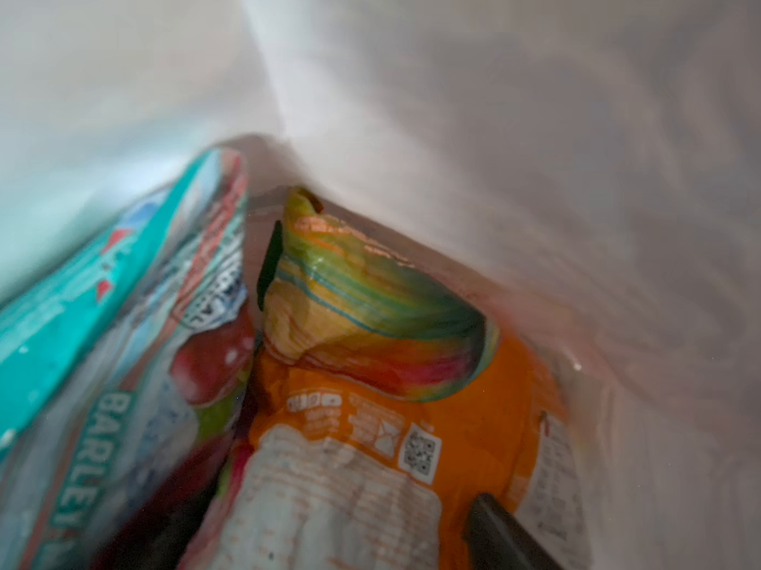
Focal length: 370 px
[request] If the camera's near clipping plane were pushed steadily outward, which of the orange-white packet at pixel (x=361, y=478) or the teal-red packet at pixel (x=49, y=393) would get clipped first?
1. the teal-red packet
2. the orange-white packet
[reply] 1.
[request] Would 'it's to the right of the green-yellow packet at pixel (x=361, y=313)' be a correct hint for locating the teal-red packet at pixel (x=49, y=393) in this photo?
1. no
2. yes
[reply] 1.
[request] If the camera photo were rotated 360 degrees, which side of the orange-white packet at pixel (x=361, y=478) would the teal-red packet at pixel (x=49, y=393) appear on: right or left?
1. left
2. right
[reply] 1.
[request] If pixels are streamed from the bottom row upward, does the green-yellow packet at pixel (x=361, y=313) arrive after the orange-white packet at pixel (x=361, y=478)?
1. no
2. yes
[reply] 2.
